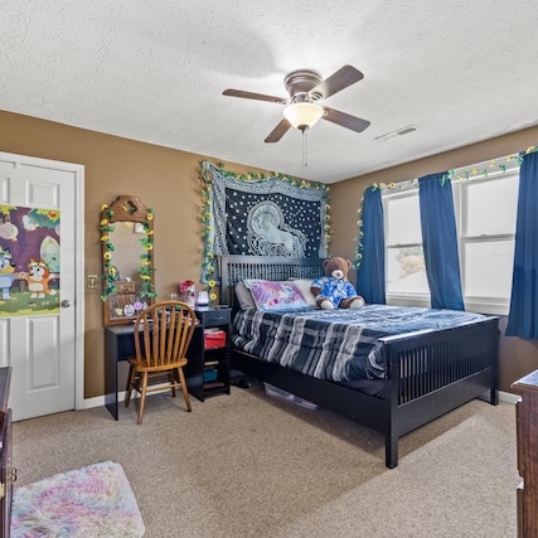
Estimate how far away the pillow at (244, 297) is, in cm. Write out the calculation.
Endpoints: (239, 281), (249, 310)
Actual size ≈ 33.9 cm
Size in pixels = √((249 - 239)² + (310 - 281)²) = 31 px
Focal length ≈ 360 px
Distance = focal length × actual size / size in pixels = 360 × 33.9 / 31 = 393.7 cm
